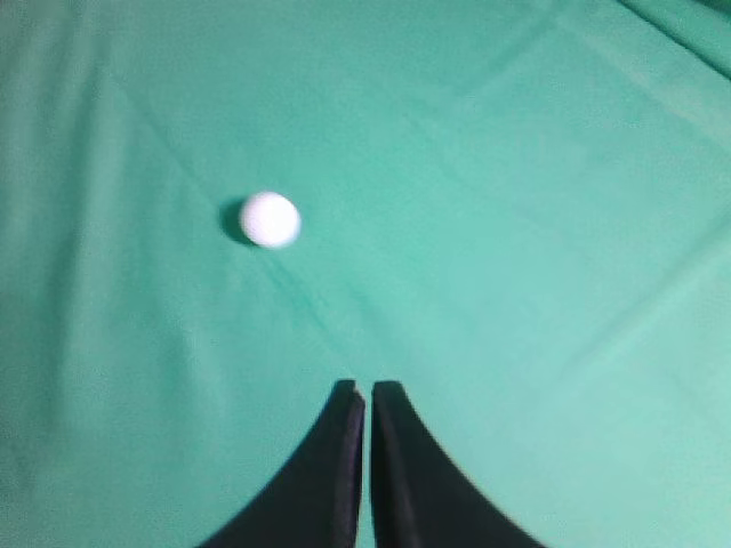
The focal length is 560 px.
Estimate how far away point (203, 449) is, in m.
0.41
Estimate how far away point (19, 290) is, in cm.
47.5
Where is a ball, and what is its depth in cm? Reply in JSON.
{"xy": [270, 219], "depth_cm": 44.8}
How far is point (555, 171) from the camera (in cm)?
45.9
